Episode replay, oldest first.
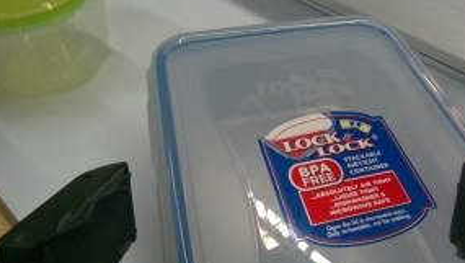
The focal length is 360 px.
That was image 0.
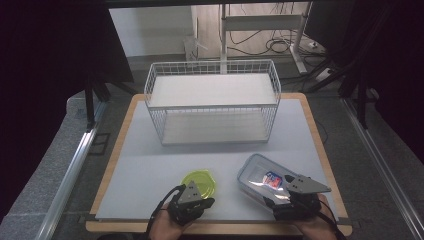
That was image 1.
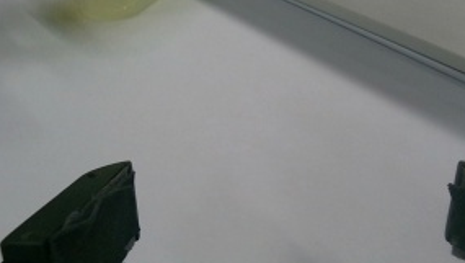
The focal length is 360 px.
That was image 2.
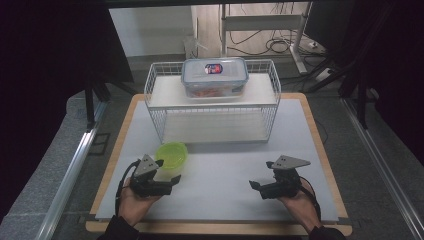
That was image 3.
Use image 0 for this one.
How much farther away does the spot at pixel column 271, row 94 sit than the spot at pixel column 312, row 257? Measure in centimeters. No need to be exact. around 4 cm
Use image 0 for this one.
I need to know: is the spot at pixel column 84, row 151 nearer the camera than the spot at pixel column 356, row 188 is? no
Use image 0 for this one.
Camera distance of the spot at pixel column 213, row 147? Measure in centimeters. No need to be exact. around 13 cm
